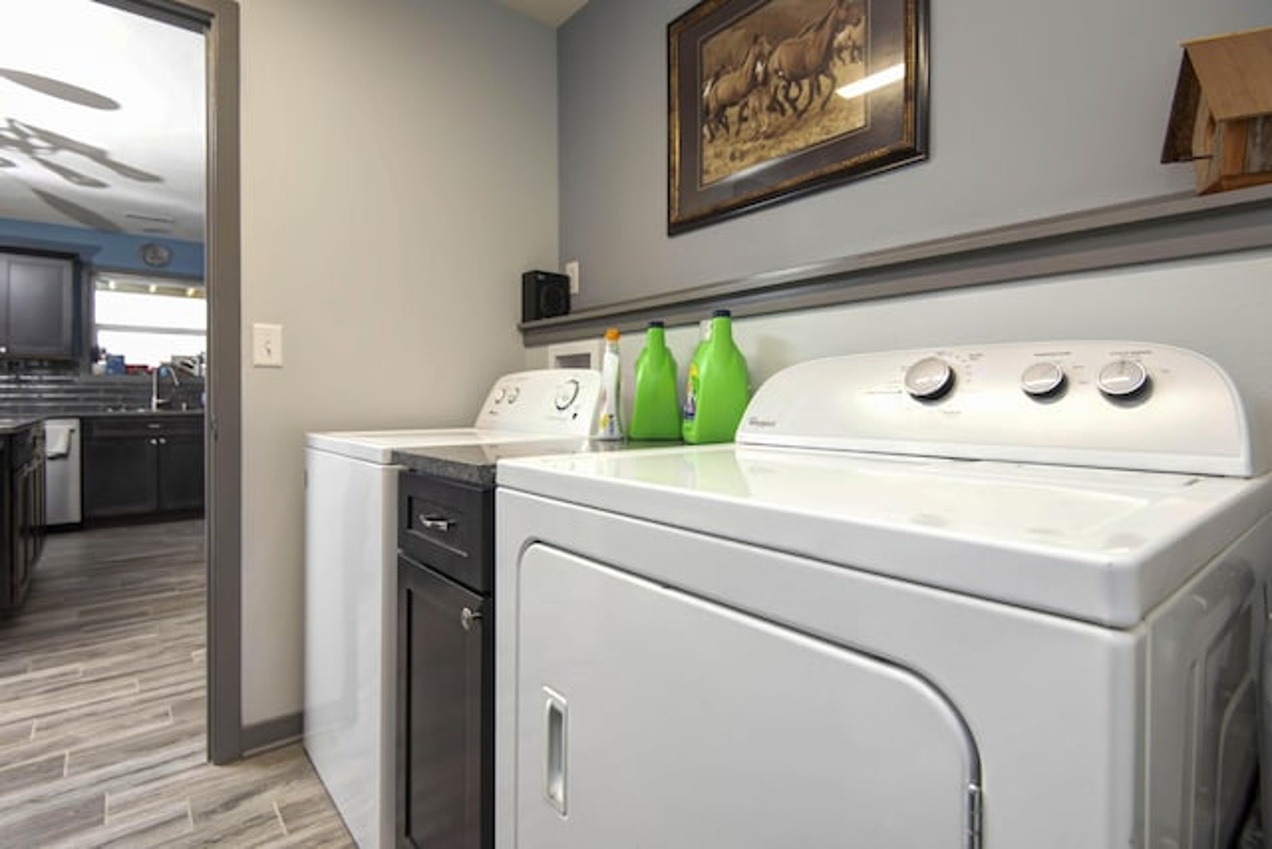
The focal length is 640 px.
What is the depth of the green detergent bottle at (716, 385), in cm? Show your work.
Endpoints: (728, 309), (709, 443)
Physical size ≈ 31.1 cm
Size in pixels = sqrt((728 - 709)^2 + (443 - 309)^2) = 135 px
Depth = focal length * physical size / size in pixels = 640 * 31.1 / 135 = 147.4 cm
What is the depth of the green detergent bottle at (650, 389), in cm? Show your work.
Endpoints: (653, 321), (653, 441)
Physical size ≈ 30.8 cm
Size in pixels = 441 - 321 = 120 px
Depth = focal length * physical size / size in pixels = 640 * 30.8 / 120 = 164.3 cm
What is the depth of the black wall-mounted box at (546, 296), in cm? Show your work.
Endpoints: (538, 269), (538, 321)
Physical size ≈ 18.2 cm
Size in pixels = 321 - 269 = 52 px
Depth = focal length * physical size / size in pixels = 640 * 18.2 / 52 = 224.0 cm
